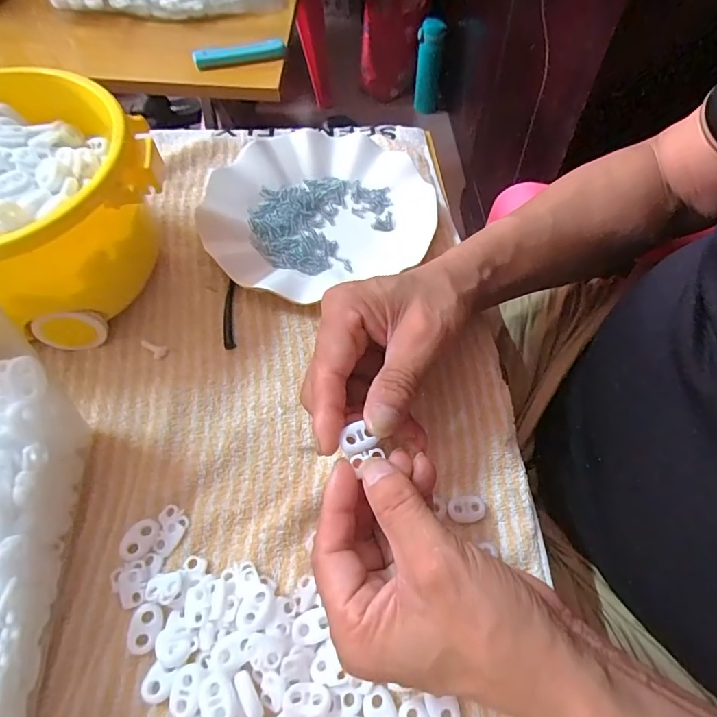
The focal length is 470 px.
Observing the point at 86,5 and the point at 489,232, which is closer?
the point at 489,232

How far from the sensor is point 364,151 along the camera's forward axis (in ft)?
1.373

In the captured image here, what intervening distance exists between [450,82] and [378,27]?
0.807 ft

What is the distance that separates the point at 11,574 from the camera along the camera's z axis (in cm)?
21.8

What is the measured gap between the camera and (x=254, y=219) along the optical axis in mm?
392

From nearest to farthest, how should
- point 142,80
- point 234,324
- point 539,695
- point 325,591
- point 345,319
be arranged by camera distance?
1. point 539,695
2. point 325,591
3. point 345,319
4. point 234,324
5. point 142,80

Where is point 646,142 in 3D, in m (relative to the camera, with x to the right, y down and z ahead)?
(0.231, -0.174, 0.355)

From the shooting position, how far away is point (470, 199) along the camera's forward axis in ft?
3.360

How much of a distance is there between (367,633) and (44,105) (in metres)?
0.388

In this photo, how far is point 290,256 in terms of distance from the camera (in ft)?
1.221

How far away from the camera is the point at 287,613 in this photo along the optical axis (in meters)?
0.247

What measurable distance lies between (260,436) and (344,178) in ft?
0.802

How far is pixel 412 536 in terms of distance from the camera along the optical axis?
19.5 centimetres

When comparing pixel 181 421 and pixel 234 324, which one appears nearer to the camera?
pixel 181 421

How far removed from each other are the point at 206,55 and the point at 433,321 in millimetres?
454

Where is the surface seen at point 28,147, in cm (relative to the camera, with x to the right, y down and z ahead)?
(-20.6, -13.3, 32.0)

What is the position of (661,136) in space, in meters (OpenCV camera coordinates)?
(0.239, -0.175, 0.347)

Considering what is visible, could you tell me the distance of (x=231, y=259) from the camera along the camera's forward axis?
356mm

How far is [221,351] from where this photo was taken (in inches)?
13.34

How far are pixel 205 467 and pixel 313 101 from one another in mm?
1333

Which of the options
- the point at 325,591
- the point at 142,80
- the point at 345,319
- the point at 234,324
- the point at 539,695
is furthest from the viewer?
the point at 142,80

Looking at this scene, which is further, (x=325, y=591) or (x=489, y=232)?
(x=489, y=232)

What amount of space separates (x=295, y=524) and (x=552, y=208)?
270 mm
